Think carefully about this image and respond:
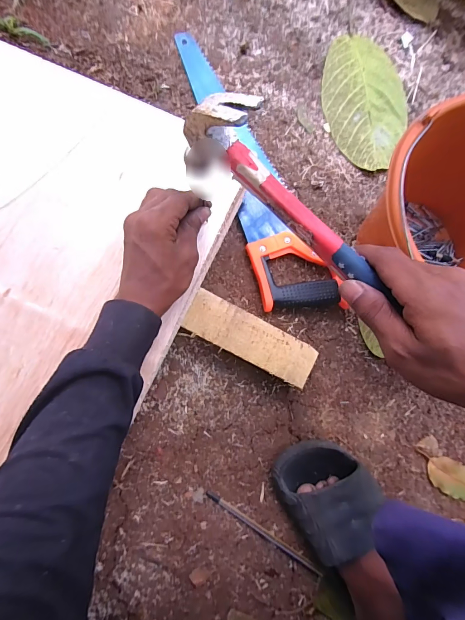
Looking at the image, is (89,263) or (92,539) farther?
(89,263)

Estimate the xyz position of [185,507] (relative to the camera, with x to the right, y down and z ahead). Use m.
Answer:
(-0.062, 0.260, 0.433)

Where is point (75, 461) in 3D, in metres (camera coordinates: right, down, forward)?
(-0.114, 0.110, 0.239)

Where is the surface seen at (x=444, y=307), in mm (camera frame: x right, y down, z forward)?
(130, -1, 202)

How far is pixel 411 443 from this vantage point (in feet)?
1.565

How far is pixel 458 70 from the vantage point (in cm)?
55.2

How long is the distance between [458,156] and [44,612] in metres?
0.655

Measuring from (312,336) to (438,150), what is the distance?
13.38 inches

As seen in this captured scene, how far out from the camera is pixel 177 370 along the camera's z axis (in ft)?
1.471

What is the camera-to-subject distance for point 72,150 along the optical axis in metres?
0.375

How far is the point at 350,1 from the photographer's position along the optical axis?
54.0 cm

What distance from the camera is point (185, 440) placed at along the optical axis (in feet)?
1.447

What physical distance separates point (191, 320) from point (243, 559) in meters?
0.324

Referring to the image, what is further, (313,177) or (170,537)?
(313,177)

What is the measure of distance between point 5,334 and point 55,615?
248 millimetres

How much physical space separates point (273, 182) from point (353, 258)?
0.259 feet

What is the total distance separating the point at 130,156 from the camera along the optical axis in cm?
38.3

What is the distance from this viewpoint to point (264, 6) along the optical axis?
20.53 inches

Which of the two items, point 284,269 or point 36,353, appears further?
point 284,269

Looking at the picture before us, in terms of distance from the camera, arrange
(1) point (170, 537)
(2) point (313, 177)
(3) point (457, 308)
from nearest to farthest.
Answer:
1. (3) point (457, 308)
2. (1) point (170, 537)
3. (2) point (313, 177)

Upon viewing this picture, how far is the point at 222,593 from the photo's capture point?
43.1cm

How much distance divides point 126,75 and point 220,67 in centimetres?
14.0

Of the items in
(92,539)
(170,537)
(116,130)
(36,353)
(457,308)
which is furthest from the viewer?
(170,537)
